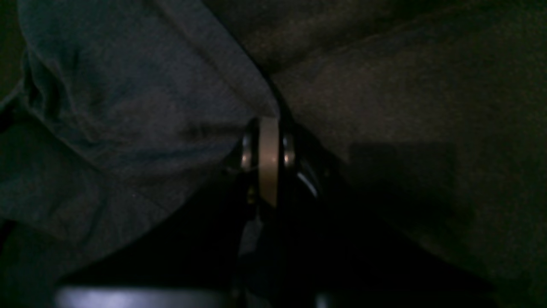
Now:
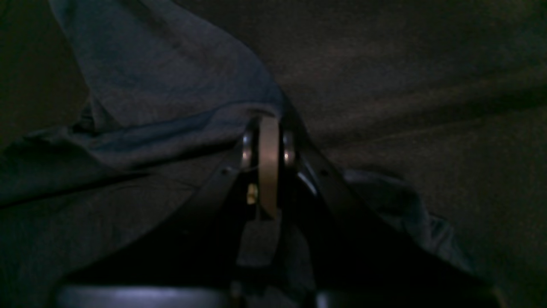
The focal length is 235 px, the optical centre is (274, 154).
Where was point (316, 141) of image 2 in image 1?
[302, 49]
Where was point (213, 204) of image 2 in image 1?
on the gripper
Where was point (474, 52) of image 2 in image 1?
out of view
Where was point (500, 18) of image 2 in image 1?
out of view
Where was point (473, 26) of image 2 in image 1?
out of view
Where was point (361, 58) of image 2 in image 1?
out of view
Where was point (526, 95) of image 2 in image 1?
out of view
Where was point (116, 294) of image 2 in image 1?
on the gripper
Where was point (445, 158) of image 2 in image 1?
[501, 46]
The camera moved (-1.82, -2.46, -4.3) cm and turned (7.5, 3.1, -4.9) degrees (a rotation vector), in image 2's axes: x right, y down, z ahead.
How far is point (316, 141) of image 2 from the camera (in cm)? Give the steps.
In image 1: (302, 49)
Lens distortion: small
Corrected for the turn = (302, 49) rotated by (-7.5, -3.1, 4.9) degrees = (295, 87)
Shift in y = 87 - 141 = -54 px
Pixels from centre = 87 - 154 = -67 px
Depth = (focal length * move down - pixels from centre * move ahead) / shift = (235 * (-2.46) - (-67) * (-4.3)) / (-54) = (-578.1 - 288.1) / (-54) = -866.2 / (-54) = 16.0 cm
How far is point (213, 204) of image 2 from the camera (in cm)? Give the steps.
In image 1: it moves with the camera, so can't triangulate
Estimated depth ≈ 6.7 cm
